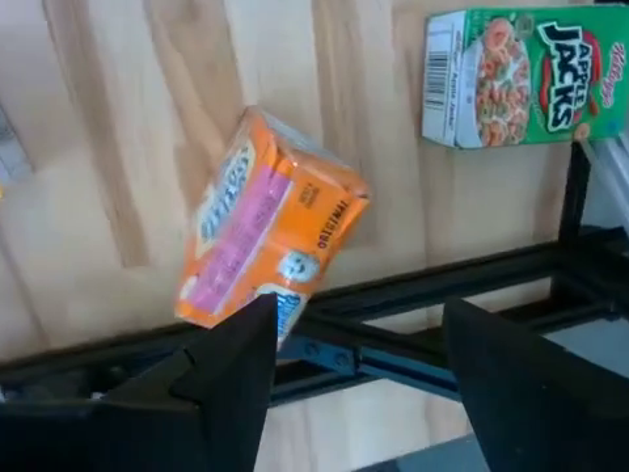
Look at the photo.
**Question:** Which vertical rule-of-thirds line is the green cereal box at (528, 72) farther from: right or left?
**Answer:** Left

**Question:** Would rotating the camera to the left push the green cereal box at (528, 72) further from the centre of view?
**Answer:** Yes

